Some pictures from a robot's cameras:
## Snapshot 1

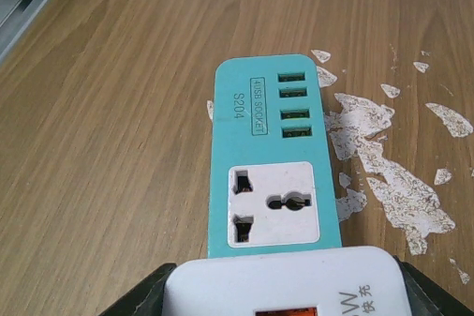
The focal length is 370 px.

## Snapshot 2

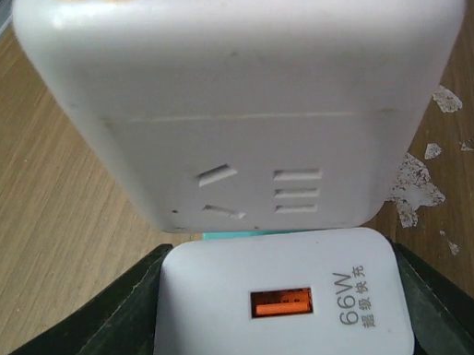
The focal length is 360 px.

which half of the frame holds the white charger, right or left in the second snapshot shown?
Right
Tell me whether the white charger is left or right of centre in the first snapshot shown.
Right
